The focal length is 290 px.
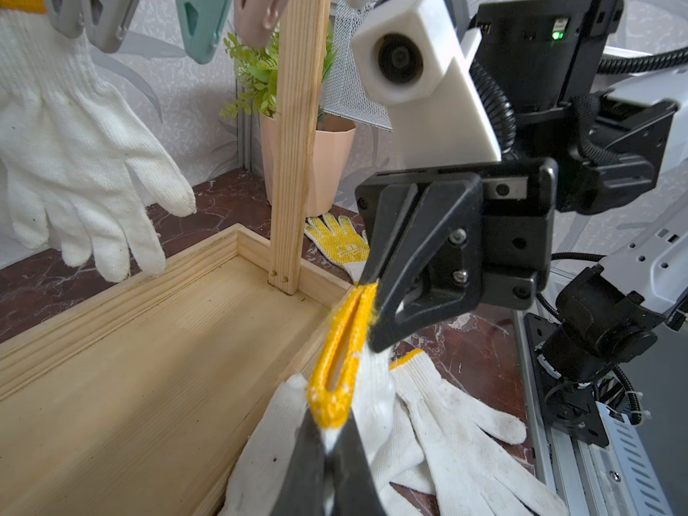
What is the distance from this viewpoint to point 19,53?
0.174 metres

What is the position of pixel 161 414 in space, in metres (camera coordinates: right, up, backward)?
(-0.181, -0.145, -0.278)

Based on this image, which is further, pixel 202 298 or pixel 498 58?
pixel 202 298

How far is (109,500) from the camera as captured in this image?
0.222m

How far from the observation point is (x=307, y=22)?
274mm

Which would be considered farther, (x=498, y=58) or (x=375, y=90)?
(x=498, y=58)

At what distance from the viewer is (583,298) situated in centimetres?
37.0

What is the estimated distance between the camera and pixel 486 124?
0.136 m

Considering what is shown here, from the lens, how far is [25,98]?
185mm

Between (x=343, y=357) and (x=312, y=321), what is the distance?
32.6cm

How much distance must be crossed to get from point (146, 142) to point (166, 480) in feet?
0.877

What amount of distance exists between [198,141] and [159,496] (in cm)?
65.0

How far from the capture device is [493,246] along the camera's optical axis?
0.512 feet

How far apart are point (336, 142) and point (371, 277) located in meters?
0.470

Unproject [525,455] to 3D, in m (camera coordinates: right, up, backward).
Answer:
(0.203, -0.207, -0.335)

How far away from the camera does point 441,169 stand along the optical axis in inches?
6.12
